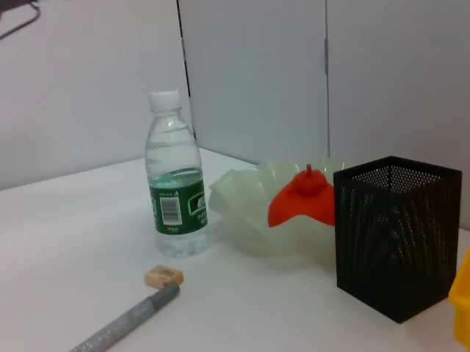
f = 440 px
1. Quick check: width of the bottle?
5.8 cm
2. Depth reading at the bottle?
46.1 cm
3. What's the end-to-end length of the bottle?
17.8 cm
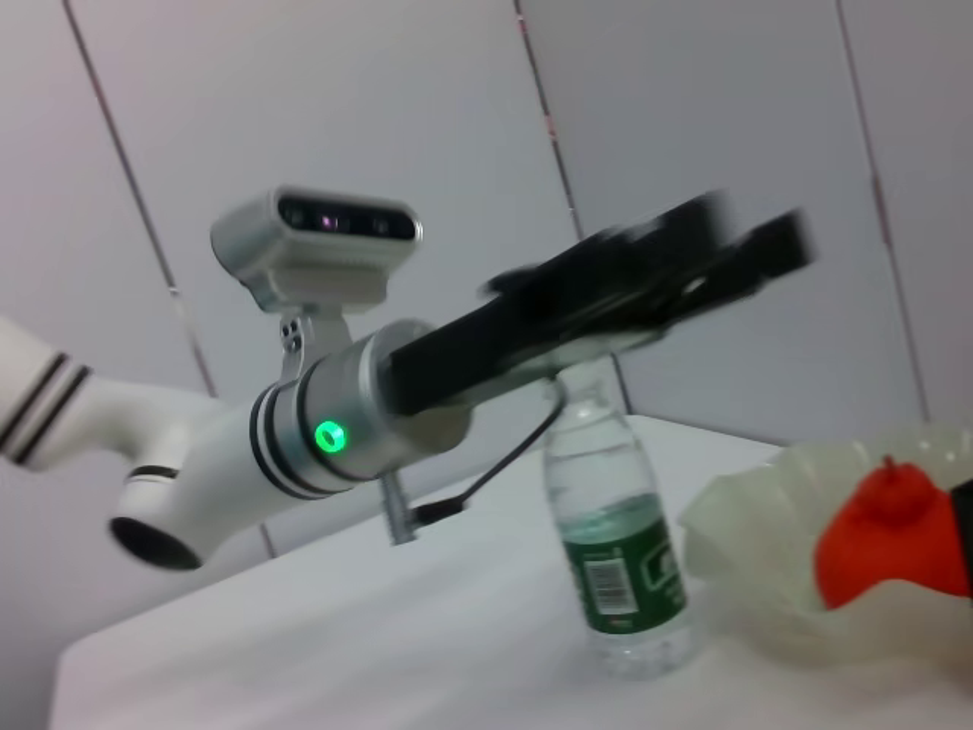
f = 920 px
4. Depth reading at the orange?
47.7 cm
